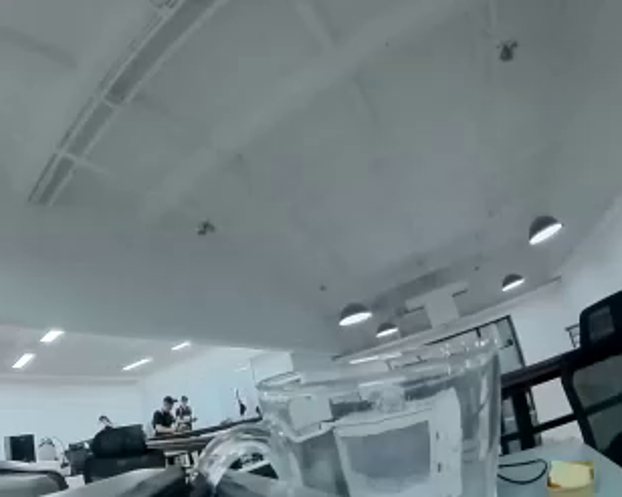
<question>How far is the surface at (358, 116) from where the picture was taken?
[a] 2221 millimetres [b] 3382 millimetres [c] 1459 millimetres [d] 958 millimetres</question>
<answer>[b] 3382 millimetres</answer>
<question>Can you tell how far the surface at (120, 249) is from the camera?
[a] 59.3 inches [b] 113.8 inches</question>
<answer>[b] 113.8 inches</answer>
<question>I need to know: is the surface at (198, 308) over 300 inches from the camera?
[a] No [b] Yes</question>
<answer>[a] No</answer>
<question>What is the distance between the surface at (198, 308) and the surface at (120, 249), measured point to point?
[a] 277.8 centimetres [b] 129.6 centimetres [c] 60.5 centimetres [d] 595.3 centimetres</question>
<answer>[b] 129.6 centimetres</answer>
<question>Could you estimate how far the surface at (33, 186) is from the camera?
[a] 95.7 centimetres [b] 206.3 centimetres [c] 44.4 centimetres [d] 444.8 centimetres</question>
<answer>[b] 206.3 centimetres</answer>
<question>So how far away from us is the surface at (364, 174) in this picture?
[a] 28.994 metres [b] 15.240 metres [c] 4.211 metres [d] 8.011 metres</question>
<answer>[c] 4.211 metres</answer>
